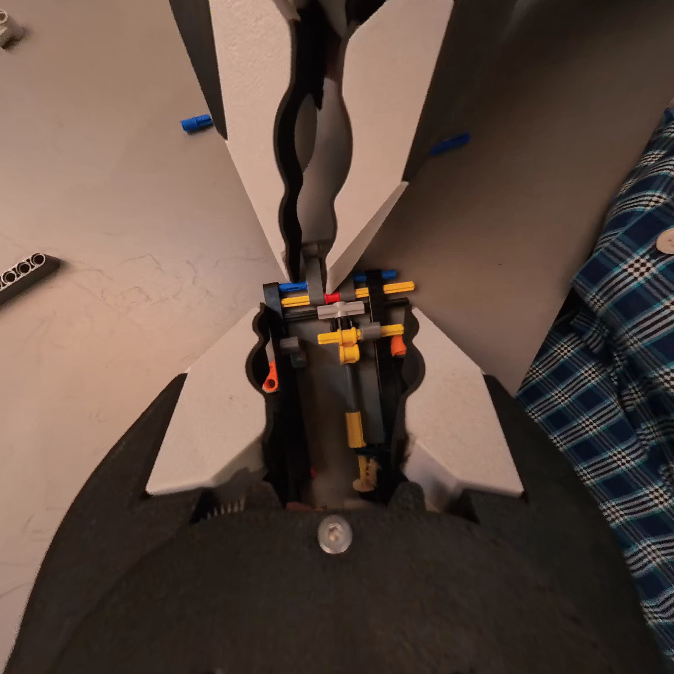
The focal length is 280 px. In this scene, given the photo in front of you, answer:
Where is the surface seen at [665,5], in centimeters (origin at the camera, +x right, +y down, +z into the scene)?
(19.6, -19.8, 16.9)

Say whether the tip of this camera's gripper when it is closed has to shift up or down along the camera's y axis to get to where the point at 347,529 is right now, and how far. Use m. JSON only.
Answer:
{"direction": "down", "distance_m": 0.050}

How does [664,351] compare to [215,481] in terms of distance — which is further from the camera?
[664,351]

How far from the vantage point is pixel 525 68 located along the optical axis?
0.16m

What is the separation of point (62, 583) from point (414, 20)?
13.9 centimetres

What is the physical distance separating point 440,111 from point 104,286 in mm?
172

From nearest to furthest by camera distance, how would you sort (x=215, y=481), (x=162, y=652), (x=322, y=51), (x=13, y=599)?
1. (x=162, y=652)
2. (x=215, y=481)
3. (x=322, y=51)
4. (x=13, y=599)

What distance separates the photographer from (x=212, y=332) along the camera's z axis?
0.497 feet

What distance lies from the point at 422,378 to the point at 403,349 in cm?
5.0

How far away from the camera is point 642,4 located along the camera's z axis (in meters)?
0.17

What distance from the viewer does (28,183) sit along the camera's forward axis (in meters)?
0.15

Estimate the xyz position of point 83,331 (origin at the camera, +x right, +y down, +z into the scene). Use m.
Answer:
(-0.133, -0.003, 0.149)

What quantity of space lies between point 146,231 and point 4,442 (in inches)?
5.11

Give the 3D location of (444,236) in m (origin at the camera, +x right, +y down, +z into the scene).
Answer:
(0.060, -0.056, 0.159)

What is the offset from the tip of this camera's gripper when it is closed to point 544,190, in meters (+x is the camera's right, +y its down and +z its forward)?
(0.118, -0.068, 0.010)

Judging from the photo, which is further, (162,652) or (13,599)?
(13,599)

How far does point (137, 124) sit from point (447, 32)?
0.17 meters

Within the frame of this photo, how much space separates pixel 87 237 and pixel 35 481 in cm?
12.8

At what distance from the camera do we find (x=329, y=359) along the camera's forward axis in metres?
0.15

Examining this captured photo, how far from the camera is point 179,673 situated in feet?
0.12

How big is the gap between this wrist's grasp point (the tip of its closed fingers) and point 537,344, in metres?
0.11

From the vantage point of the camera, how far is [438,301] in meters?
0.16

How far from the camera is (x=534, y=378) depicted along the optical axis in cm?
19.3

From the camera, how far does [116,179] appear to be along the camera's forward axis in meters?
0.15

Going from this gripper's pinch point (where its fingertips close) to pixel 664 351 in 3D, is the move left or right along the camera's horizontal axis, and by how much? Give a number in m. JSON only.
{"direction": "right", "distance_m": 0.131}

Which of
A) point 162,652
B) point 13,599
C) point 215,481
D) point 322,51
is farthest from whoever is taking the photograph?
point 13,599
